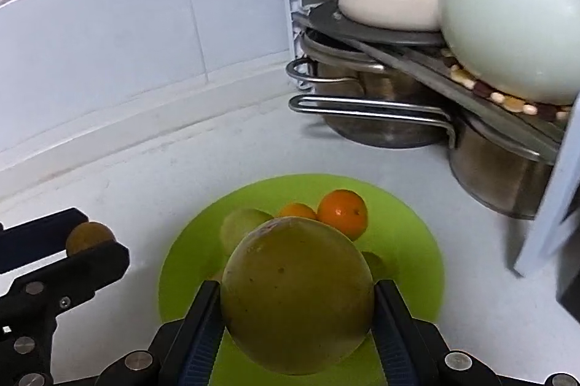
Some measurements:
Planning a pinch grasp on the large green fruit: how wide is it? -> about 4.4 centimetres
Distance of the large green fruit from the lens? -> about 9.5 centimetres
